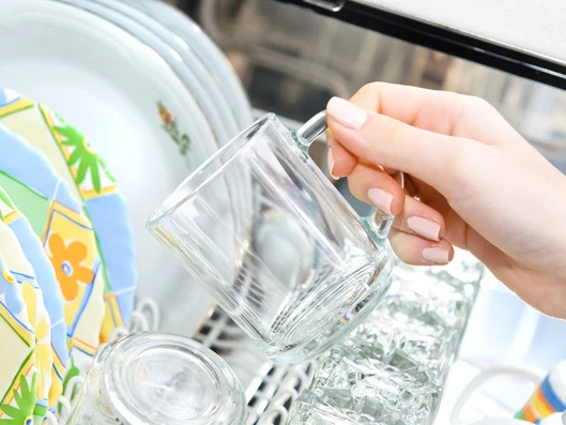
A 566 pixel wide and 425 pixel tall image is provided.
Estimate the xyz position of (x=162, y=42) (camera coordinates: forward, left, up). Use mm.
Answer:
(774, 123, 173)

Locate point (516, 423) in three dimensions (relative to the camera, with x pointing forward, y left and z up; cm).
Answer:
(53, -16, -15)

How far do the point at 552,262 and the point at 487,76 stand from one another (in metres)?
0.34

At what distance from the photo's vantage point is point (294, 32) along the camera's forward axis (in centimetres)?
93

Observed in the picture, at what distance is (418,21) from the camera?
2.43 feet

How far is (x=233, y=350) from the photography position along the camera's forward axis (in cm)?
77

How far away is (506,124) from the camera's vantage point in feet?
1.89

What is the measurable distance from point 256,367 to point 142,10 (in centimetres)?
38

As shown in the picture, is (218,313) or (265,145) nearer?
(265,145)

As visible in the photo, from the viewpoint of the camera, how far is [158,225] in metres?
0.45

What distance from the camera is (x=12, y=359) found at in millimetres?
504

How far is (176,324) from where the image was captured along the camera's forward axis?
762mm

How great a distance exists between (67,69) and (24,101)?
0.45ft

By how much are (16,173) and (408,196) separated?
0.32m

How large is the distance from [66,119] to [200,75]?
0.48 feet

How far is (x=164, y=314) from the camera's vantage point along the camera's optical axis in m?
0.78

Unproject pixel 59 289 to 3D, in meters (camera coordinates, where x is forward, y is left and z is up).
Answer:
(0.59, 0.17, -0.06)

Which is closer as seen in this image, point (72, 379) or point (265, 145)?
point (265, 145)

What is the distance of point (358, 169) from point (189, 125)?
0.24 meters

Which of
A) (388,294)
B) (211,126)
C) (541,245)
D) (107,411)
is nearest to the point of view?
(107,411)

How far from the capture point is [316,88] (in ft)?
3.14

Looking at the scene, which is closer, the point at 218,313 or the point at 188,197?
the point at 188,197

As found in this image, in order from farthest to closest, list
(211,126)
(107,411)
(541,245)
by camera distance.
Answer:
1. (211,126)
2. (541,245)
3. (107,411)
